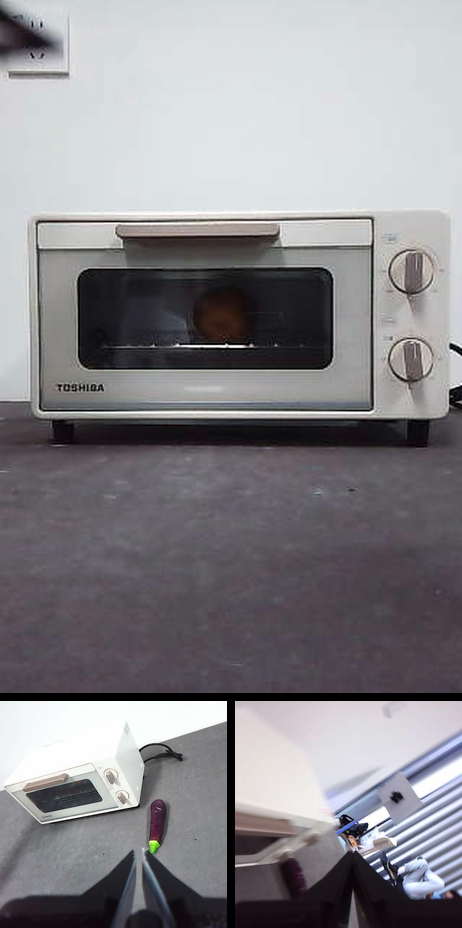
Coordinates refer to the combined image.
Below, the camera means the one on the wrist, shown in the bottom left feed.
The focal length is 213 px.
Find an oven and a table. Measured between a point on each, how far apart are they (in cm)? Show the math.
Oven: pixel (81, 762), depth ≈ 53.6 cm
Table: pixel (223, 795), depth ≈ 57.8 cm
Offset across the image ≈ 38.0 cm
Depth offset = 57.8 - 53.6 = 4.2 cm
Straight-line distance = sqrt(offset across the image^2 + depth offset^2) = sqrt(38.0^2 + 4.2^2) = 38.2 cm
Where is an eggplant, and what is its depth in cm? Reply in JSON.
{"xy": [156, 821], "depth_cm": 54.7}
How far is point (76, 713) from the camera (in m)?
0.823
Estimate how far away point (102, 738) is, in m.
0.600
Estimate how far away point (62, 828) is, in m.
0.715
